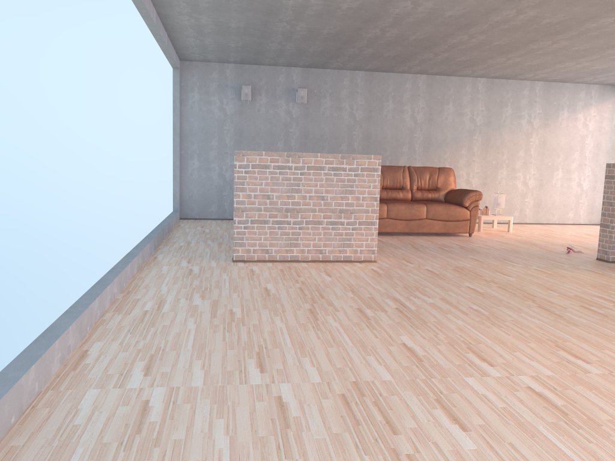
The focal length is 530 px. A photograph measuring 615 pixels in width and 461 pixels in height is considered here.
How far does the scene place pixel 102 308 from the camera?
3.27 m

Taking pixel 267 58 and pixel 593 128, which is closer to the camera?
pixel 267 58

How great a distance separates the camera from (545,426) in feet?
6.63

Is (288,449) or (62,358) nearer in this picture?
(288,449)

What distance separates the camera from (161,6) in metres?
5.34

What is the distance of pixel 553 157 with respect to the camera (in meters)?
9.36

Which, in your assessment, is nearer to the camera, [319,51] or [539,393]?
[539,393]

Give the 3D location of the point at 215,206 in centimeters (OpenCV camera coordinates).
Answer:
(-148, -38, 861)

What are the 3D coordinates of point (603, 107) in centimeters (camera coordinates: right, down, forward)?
(522, -217, 937)

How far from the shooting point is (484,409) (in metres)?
2.14

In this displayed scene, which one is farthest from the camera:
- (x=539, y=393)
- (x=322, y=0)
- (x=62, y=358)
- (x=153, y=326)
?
(x=322, y=0)

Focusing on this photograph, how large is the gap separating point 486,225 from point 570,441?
739cm

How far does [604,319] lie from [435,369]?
1.66m

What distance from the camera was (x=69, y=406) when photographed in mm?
2061

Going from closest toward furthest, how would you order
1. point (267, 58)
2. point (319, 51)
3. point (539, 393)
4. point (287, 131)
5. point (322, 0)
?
point (539, 393), point (322, 0), point (319, 51), point (267, 58), point (287, 131)

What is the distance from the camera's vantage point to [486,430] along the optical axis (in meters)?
1.98

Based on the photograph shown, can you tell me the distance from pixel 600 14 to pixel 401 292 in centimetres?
348

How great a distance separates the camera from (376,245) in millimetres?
5274

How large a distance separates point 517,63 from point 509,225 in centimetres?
239

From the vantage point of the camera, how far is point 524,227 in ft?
29.4

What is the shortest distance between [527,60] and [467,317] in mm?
5322

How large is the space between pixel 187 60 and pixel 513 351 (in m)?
6.92

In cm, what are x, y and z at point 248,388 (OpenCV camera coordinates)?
(-25, 67, 228)
